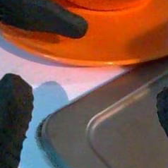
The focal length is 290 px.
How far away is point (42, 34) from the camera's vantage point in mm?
226

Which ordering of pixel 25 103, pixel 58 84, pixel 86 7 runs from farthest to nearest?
1. pixel 86 7
2. pixel 58 84
3. pixel 25 103

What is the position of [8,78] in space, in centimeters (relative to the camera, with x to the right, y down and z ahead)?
(-2.6, -0.2, 9.5)

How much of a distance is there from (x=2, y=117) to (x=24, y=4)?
115 mm

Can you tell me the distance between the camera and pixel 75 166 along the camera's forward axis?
0.16m

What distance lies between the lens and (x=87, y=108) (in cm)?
19.1

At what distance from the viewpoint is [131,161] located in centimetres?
16.3

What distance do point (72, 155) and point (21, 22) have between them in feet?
0.30

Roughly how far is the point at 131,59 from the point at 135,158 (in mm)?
77

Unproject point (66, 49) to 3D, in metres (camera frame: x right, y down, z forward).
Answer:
(-0.014, -0.027, 0.217)

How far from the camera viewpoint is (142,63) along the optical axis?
0.22m

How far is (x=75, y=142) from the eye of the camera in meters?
0.17

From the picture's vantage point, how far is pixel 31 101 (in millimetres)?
103

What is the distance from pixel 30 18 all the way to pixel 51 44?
41 millimetres

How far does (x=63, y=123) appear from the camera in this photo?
18.2 cm

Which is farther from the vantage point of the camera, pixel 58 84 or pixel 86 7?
pixel 86 7

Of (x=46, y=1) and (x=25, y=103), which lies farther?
(x=46, y=1)

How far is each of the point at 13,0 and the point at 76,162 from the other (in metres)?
0.10

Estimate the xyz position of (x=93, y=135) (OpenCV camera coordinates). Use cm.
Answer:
(0.6, 3.1, 17.6)

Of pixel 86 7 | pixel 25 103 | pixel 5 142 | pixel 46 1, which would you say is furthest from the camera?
pixel 86 7

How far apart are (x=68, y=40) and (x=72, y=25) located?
0.04 m

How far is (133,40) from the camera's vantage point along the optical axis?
234mm

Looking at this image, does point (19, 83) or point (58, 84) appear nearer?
point (19, 83)
